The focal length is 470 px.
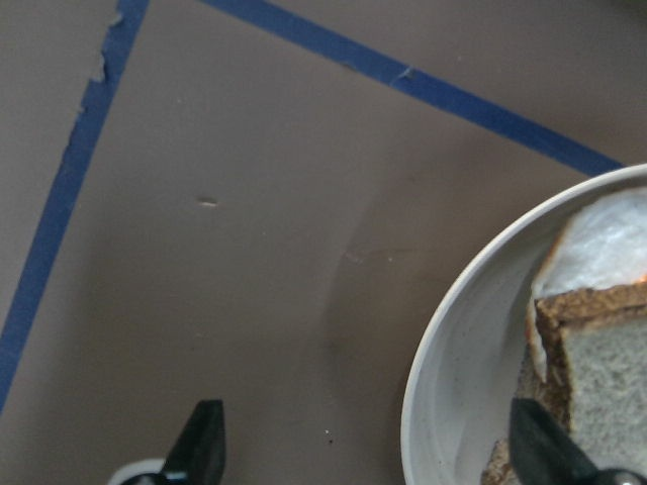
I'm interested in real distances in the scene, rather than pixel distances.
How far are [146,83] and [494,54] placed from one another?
0.123 metres

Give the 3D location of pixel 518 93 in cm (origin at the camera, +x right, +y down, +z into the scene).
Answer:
(7.0, -5.4, 17.1)

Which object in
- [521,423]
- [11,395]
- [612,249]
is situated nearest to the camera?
[521,423]

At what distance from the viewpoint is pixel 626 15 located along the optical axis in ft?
0.554

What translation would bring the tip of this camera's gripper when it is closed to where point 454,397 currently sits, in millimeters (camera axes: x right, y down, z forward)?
(39, 4, 28)

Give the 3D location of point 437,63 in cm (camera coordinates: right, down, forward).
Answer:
(3.9, -6.4, 16.7)

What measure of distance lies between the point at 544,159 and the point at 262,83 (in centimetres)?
10.8

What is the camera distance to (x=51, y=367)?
0.178 meters

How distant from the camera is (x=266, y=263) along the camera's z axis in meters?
0.176

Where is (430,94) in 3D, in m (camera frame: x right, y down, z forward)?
(0.037, -0.053, 0.168)

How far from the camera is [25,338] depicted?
6.88 inches

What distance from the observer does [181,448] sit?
0.117m

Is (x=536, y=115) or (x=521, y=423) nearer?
(x=521, y=423)

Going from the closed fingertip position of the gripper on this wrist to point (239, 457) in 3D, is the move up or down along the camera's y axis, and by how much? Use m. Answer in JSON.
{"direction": "down", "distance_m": 0.030}

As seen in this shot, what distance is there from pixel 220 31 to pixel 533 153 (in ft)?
0.397

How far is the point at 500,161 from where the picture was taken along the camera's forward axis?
0.576ft

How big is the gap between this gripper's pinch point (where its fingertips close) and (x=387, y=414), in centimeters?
3.7

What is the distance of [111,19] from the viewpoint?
15.6 centimetres

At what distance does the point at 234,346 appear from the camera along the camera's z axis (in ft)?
0.596

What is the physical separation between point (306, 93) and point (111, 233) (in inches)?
3.41

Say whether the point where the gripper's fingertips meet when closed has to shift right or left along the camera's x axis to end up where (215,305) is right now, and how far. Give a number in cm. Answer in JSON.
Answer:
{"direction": "left", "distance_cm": 5.4}

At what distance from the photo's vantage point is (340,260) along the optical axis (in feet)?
0.584

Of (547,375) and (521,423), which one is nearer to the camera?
(521,423)

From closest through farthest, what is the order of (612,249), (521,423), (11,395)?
(521,423), (612,249), (11,395)

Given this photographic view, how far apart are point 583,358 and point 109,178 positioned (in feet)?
0.581

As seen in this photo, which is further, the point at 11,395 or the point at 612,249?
the point at 11,395

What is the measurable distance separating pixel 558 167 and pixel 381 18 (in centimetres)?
8.6
